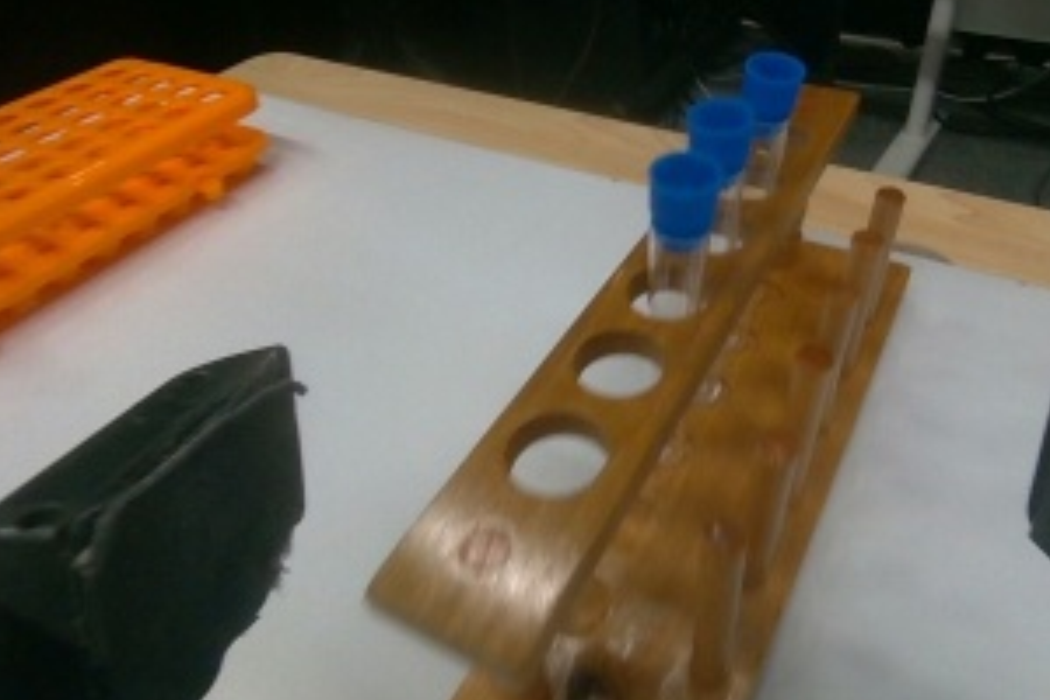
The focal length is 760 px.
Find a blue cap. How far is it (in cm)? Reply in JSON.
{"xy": [719, 117], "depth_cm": 19.3}
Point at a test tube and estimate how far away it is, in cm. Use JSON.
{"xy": [684, 169], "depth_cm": 17.3}
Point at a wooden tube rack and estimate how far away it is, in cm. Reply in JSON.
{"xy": [596, 624], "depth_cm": 20.7}
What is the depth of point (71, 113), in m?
0.407
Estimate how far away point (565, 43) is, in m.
1.546
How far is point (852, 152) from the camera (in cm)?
164.9
